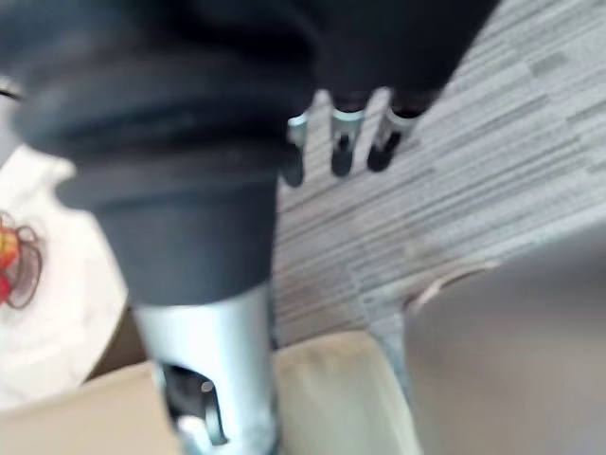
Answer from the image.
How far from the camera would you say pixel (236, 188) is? The estimated depth of pixel (236, 188) from the camera is 7.8 cm.
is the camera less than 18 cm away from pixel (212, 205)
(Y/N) Y
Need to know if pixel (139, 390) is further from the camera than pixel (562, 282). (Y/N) Y
